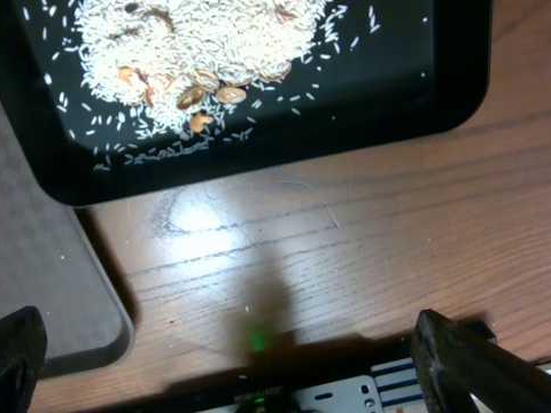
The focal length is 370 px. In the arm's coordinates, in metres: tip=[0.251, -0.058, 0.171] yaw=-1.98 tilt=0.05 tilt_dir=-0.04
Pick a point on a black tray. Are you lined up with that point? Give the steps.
Black tray: at (457, 92)
Going straight down, the gripper lands at: (229, 169)
Error right in the image ~ 0.137 m
Error up in the image ~ 0.048 m
Image right, in the arm's axes = (cos(yaw), sin(yaw)) = (cos(-1.98), sin(-1.98)) = (-0.398, -0.917)
Image up, in the arm's axes = (-sin(yaw), cos(yaw)) = (0.917, -0.398)
Move = error right * image right + error up * image up = 0.137 * (-0.398, -0.917) + 0.048 * (0.917, -0.398) = (-0.011, -0.145) m
Goal = tip + move = (0.251, -0.058) + (-0.011, -0.145) = (0.240, -0.203) m
Length of the move = sqrt((-0.011)**2 + (-0.145)**2) = 0.145 m
Lined up (within 0.02 m)? 0.145 >= 0.02, so no
